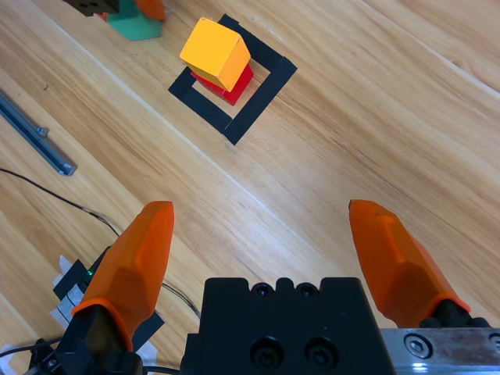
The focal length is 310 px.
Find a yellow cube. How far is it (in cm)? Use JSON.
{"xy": [216, 52], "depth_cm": 24.7}
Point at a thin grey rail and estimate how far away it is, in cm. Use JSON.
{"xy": [36, 131], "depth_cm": 36.9}
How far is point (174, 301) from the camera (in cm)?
34.4
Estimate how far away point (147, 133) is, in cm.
35.0
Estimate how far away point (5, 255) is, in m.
0.40
